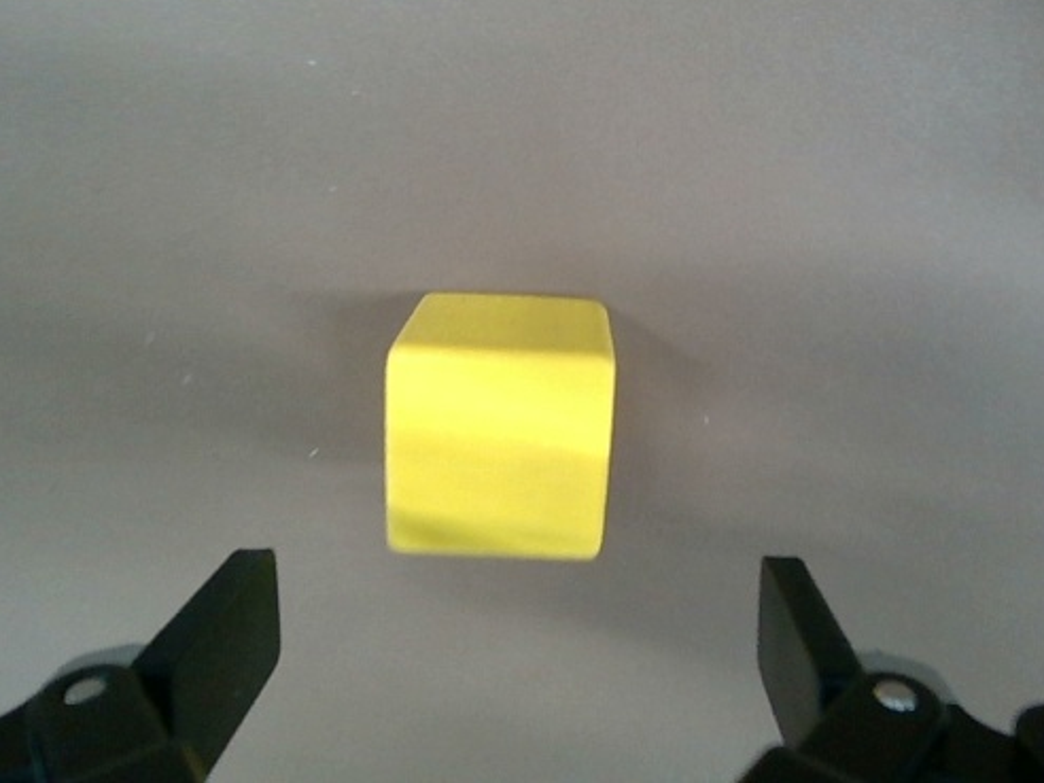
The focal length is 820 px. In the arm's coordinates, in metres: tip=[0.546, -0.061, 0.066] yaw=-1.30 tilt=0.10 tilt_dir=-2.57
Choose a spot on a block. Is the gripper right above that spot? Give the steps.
Block: pixel (501, 423)
Going straight down, the gripper lands at: (528, 527)
Error right in the picture ~ -0.005 m
Error up in the picture ~ 0.024 m
Picture right, in the arm's axes = (cos(yaw), sin(yaw)) = (cos(-1.30), sin(-1.30)) = (0.267, -0.964)
Picture up, in the arm's axes = (-sin(yaw), cos(yaw)) = (0.964, 0.267)
Move = error right * picture right + error up * picture up = -0.005 * (0.267, -0.964) + 0.024 * (0.964, 0.267) = (0.022, 0.011) m
Goal = tip + move = (0.546, -0.061) + (0.022, 0.011) = (0.568, -0.050) m
Length of the move = sqrt(0.022**2 + 0.011**2) = 0.025 m
Lined up (within 0.02 m)? 0.025 >= 0.02, so no
